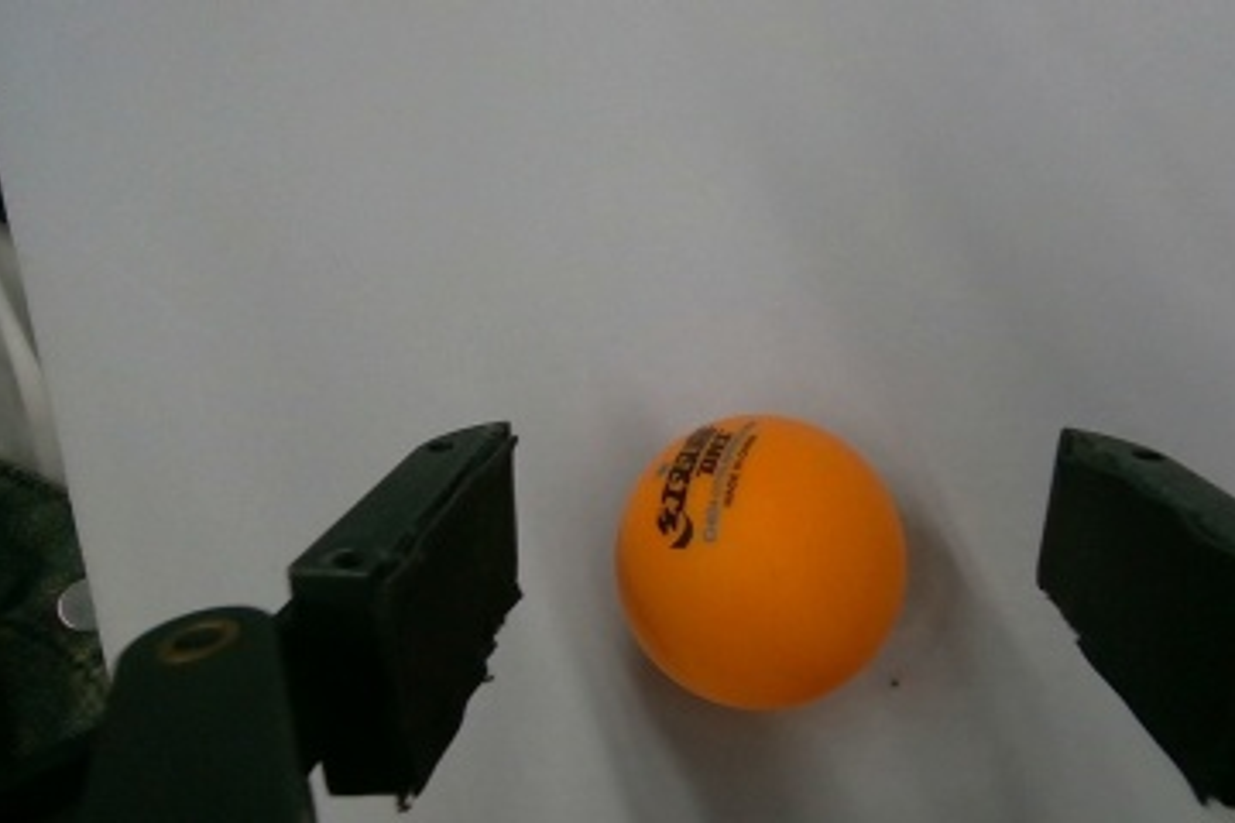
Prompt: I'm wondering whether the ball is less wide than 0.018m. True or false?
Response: False.

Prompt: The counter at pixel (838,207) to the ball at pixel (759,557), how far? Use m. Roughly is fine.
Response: Going straight from the counter to the ball covers 0.08m.

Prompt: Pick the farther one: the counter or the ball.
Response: Of the counter and the ball, the camera is farther from the counter.

